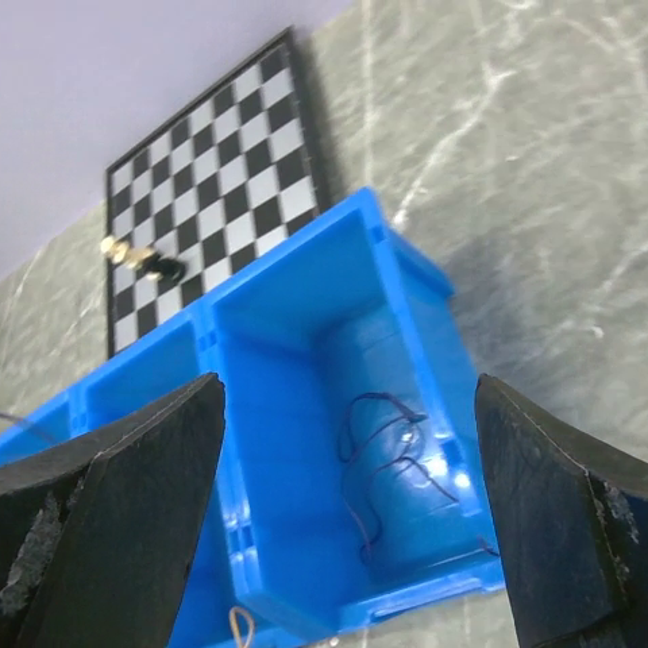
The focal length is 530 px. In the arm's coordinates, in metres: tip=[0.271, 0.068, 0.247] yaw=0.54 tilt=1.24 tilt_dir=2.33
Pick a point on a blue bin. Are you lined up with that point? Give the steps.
Blue bin: at (338, 317)
Where the gripper would land if lowered straight down: (565, 443)
Offset right in the image ≈ -0.168 m
Offset up in the image ≈ 0.107 m
Image right, in the arm's axes = (cos(yaw), sin(yaw)) = (cos(0.54), sin(0.54)) = (0.858, 0.514)
Image up, in the arm's axes = (-sin(yaw), cos(yaw)) = (-0.514, 0.858)
Move = offset right × image right + offset up × image up = -0.168 × (0.858, 0.514) + 0.107 × (-0.514, 0.858) = (-0.199, 0.005) m
Target = tip + move = (0.271, 0.068) + (-0.199, 0.005) = (0.072, 0.073) m
Length of the move = √((-0.199)² + 0.005²) = 0.199 m
Lined up (within 0.02 m)? 0.199 ≥ 0.02, so no
